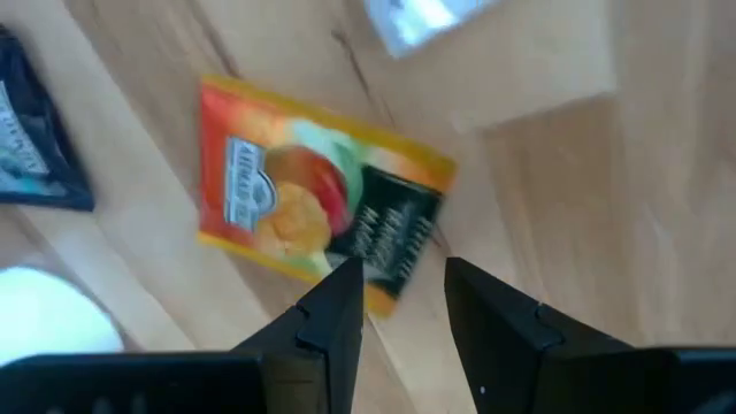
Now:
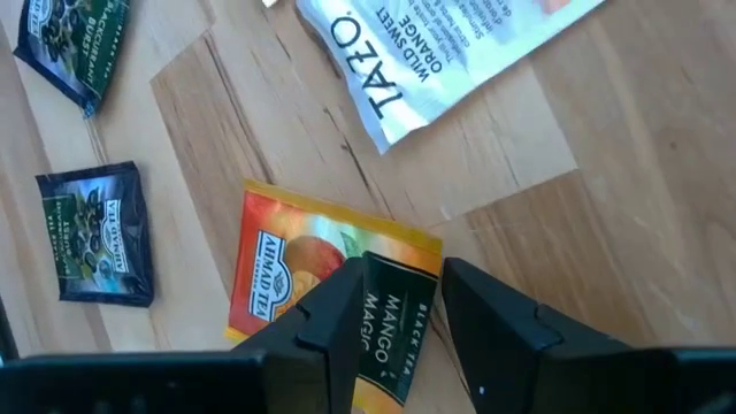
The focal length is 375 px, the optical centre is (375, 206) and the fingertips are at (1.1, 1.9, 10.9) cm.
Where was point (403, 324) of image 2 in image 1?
[402, 236]
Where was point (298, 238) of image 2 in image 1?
[280, 147]
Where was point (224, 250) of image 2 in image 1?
[176, 147]
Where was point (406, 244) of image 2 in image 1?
[411, 159]
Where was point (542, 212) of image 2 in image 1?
[564, 133]
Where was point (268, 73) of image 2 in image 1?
out of view
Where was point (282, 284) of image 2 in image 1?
[264, 194]
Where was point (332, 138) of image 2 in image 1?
[322, 23]
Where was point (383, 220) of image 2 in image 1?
[386, 132]
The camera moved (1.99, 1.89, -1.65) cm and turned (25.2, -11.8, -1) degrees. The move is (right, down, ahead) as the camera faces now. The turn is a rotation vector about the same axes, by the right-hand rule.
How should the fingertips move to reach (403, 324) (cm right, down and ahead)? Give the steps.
Same point in image 1: (402, 236)
Lens distortion: small
Corrected for the turn = (402, 236) rotated by (-25.2, 11.8, 1) degrees = (492, 428)
Parallax in y = 428 - 324 = 104 px
Pixels from centre = 428 - 206 = 222 px
Depth = (focal length * move down - pixels from centre * move ahead) / parallax = (375 * 1.89 - 222 * (-1.65)) / 104 = (708.75 - (-366.3)) / 104 = 1075.05 / 104 = 10.3 cm
Right of the camera = (x - centre x) * depth / focal length = (403 - 375) * 10.3 / 375 = 0.8 cm
Down from the camera = (y - centre y) * depth / focal length = (324 - 206) * 10.3 / 375 = 3.2 cm
From the fingertips = (right, down, depth) - fingertips = (0.8, 3.2, 10.3) - (1.1, 1.9, 10.9) = (-0.3, 1.3, -0.6) cm
Is that point where the fingertips would close? maybe
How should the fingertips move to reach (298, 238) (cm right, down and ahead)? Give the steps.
Same point in image 1: (280, 147)
Lens distortion: small
Corrected for the turn = (280, 147) rotated by (-25.2, 11.8, 1) degrees = (358, 314)
Parallax in y = 314 - 238 = 76 px
Pixels from centre = 314 - 206 = 108 px
Depth = (focal length * move down - pixels from centre * move ahead) / parallax = (375 * 1.89 - 108 * (-1.65)) / 76 = (708.75 - (-178.2)) / 76 = 886.95 / 76 = 11.7 cm
Right of the camera = (x - centre x) * depth / focal length = (298 - 375) * 11.7 / 375 = -2.4 cm
Down from the camera = (y - centre y) * depth / focal length = (238 - 206) * 11.7 / 375 = 1.0 cm
From the fingertips = (right, down, depth) - fingertips = (-2.4, 1.0, 11.7) - (1.1, 1.9, 10.9) = (-3.5, -0.9, 0.8) cm
Is that point where the fingertips would close? maybe
